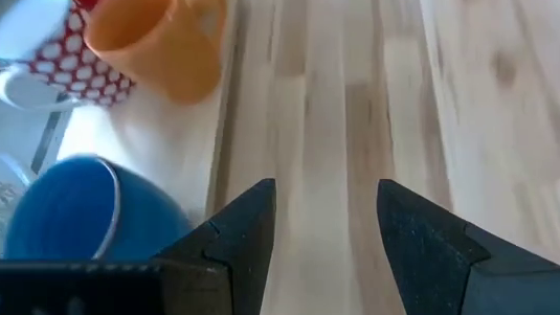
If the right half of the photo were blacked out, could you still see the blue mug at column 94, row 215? yes
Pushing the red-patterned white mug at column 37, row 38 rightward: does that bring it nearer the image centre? yes
